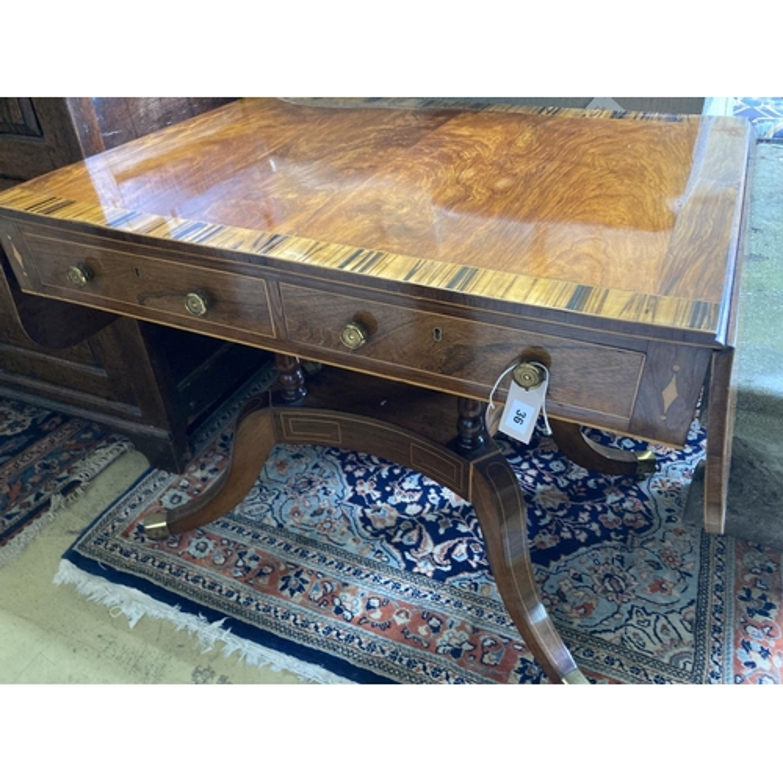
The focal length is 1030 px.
the paper lot tag at (522,411) observed depth: 1.1 m.
closer one (the frieze drawer at (459,350), the curved table base at (414,454)): The frieze drawer.
the curved table base at (414,454) / the frieze drawer at (459,350) distance: 0.4 m.
